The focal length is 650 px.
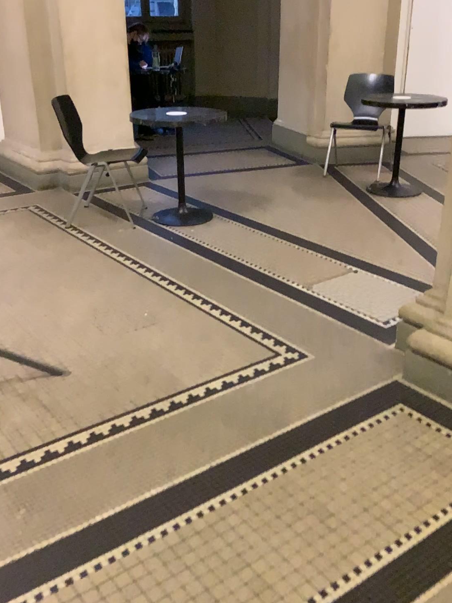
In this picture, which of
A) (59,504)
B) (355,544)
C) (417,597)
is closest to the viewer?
(417,597)

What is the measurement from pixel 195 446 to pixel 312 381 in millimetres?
600

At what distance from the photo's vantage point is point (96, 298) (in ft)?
11.0

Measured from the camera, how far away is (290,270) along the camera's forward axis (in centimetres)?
363

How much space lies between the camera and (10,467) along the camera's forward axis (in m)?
2.11

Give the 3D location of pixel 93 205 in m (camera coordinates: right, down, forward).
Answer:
(-0.97, -0.71, 4.81)

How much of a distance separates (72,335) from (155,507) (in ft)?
4.02

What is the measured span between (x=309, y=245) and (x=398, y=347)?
1.42 metres

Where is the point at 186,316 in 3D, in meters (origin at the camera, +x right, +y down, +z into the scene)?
(-0.19, 0.07, 3.13)

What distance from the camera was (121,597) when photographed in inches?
65.0

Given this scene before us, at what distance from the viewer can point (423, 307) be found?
2.58 metres

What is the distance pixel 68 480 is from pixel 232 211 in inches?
116

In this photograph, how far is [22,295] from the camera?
3.38 metres

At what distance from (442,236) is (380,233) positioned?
65.0 inches

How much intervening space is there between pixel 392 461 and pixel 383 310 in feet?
3.73

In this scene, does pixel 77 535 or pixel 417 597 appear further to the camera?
pixel 77 535

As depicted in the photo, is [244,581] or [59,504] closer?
[244,581]

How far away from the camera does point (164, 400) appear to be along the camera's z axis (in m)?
2.48

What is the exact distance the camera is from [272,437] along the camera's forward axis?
2.25m

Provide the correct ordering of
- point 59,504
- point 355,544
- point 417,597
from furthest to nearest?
point 59,504 > point 355,544 > point 417,597

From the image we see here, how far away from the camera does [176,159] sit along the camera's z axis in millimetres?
4475

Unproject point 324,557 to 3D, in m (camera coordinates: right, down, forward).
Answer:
(0.26, 0.68, 1.75)
